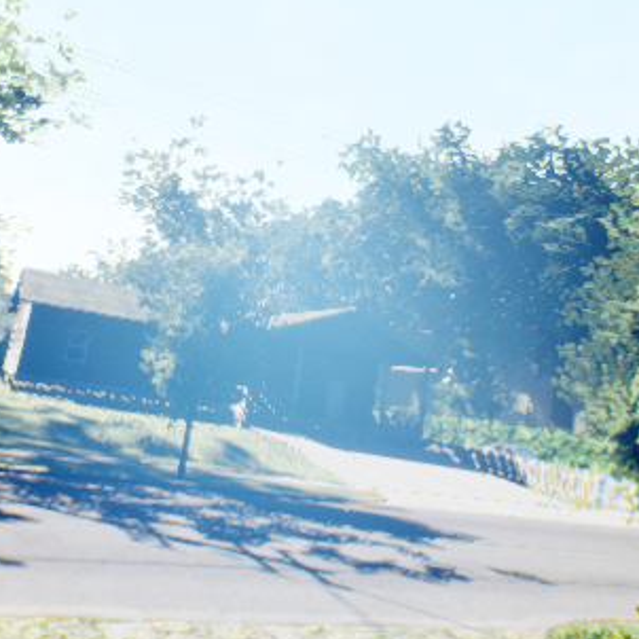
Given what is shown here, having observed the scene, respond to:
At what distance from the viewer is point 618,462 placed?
1129 cm

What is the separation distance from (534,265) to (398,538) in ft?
220

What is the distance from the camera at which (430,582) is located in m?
11.8

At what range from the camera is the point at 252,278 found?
245 feet

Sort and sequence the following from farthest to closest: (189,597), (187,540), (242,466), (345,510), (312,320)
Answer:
(312,320) > (242,466) > (345,510) > (187,540) > (189,597)

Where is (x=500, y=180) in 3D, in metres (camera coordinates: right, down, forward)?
(20.91, -16.54, 79.26)

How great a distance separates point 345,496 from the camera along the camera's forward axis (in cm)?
1985

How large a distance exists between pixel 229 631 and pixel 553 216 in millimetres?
72702

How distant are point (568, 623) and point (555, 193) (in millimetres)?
75310

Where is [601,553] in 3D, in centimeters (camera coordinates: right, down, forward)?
(670, 543, 1798)

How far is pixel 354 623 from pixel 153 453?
1474 centimetres

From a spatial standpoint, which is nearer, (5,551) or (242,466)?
(5,551)

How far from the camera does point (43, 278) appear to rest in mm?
36137

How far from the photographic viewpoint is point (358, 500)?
1969 centimetres

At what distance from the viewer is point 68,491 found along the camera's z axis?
14.2m

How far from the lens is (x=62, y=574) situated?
28.8ft

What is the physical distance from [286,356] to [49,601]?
31649 mm

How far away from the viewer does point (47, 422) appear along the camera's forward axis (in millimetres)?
22803

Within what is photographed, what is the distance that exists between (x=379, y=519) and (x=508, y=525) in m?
4.54

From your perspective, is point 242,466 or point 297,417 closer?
point 242,466

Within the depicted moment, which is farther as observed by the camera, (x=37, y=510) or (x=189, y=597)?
(x=37, y=510)

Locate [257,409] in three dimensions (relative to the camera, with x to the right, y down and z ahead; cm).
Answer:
(-340, 446, 3640)

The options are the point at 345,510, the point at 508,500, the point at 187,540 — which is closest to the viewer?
the point at 187,540
